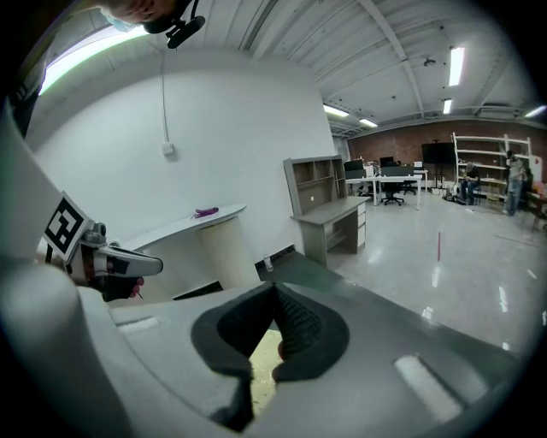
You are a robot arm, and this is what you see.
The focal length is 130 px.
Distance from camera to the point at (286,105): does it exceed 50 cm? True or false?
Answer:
true
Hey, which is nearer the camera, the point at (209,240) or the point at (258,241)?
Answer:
point at (209,240)
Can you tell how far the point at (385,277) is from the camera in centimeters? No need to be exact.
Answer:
106
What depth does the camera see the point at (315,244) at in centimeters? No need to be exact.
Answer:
130
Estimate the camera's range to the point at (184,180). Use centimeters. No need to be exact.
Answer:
89
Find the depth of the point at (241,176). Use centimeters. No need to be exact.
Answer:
111
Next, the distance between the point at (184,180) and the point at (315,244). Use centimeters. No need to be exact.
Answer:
135
